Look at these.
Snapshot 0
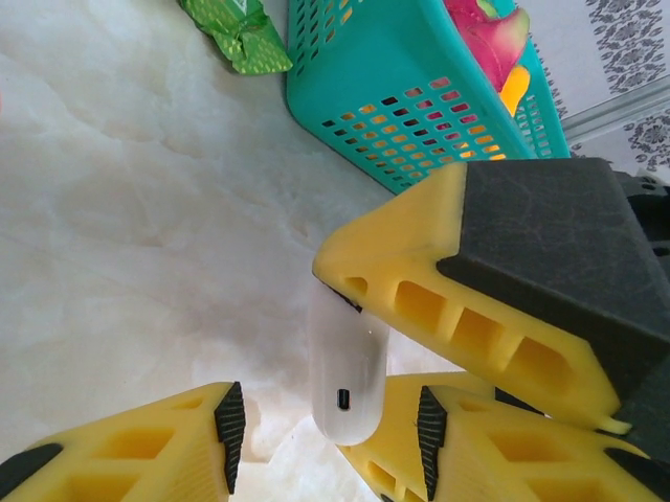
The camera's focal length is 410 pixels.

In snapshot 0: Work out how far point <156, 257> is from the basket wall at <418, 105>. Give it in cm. Around 14.3 cm.
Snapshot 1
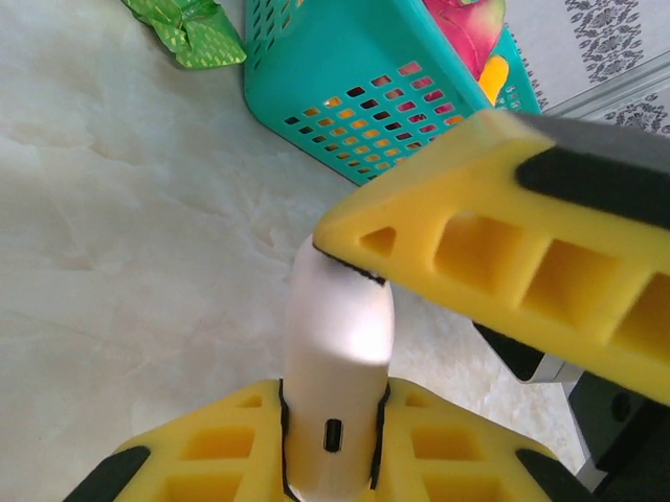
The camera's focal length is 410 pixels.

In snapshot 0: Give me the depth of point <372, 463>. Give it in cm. Around 13.0 cm.
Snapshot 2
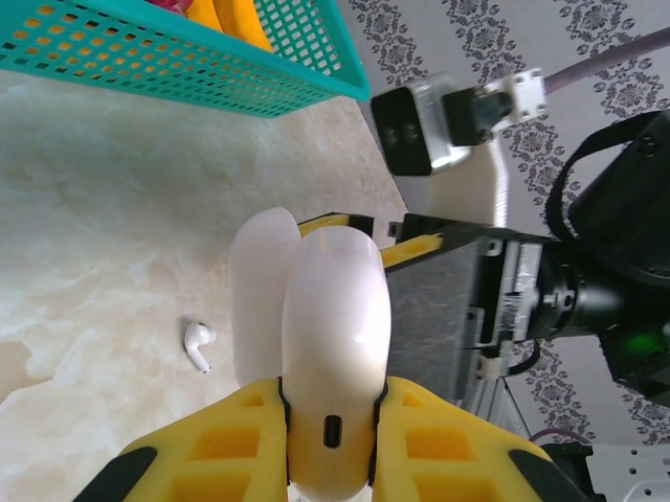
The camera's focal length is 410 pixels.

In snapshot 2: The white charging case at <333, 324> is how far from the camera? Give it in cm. Around 7.2 cm.
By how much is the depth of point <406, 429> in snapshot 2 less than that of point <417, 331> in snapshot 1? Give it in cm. 22.1 cm.
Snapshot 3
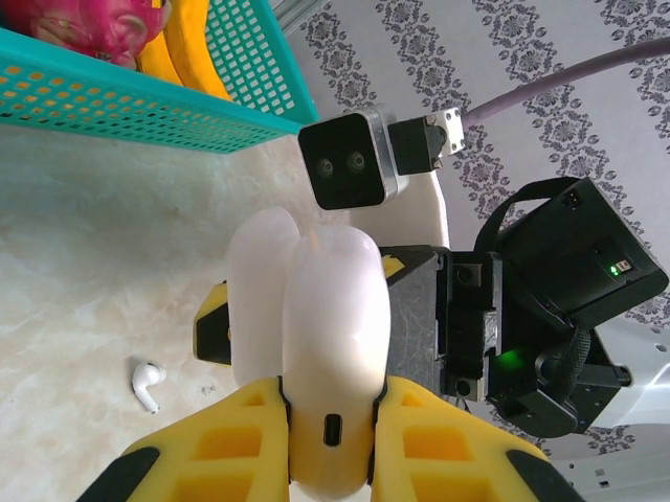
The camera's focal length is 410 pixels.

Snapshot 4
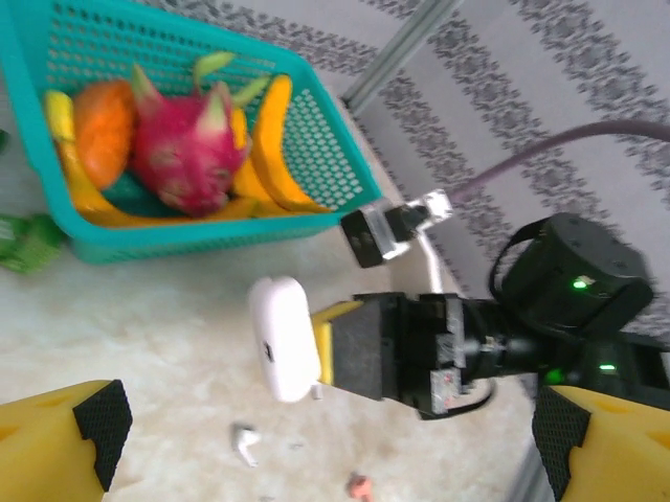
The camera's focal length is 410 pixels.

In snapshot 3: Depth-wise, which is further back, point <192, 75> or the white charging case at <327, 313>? Point <192, 75>.
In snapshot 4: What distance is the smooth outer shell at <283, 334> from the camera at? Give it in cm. Around 19.1 cm.
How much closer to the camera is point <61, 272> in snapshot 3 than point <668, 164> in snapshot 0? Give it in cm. 36.7 cm.
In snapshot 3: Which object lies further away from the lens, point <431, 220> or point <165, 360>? Point <165, 360>.
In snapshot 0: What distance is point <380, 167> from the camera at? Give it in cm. Around 27.5 cm.
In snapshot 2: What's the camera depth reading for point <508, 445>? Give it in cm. Around 6.4 cm.
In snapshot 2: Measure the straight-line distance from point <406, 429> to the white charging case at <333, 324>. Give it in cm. Around 2.1 cm.
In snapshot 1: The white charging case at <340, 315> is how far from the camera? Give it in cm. Around 7.1 cm.
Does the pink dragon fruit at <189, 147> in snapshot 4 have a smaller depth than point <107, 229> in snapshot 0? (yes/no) No.
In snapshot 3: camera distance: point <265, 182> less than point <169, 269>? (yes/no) No.
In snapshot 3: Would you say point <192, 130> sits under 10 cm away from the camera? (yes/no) No.
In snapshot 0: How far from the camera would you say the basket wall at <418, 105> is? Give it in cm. Around 20.5 cm.
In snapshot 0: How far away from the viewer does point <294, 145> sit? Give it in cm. Around 23.8 cm.
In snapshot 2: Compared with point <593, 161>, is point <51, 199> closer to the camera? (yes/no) Yes.
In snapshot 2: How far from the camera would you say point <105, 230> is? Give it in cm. Around 25.4 cm.
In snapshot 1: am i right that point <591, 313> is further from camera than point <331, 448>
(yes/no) No.
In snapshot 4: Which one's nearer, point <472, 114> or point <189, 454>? Point <189, 454>.
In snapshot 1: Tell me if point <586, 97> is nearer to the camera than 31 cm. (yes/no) No.
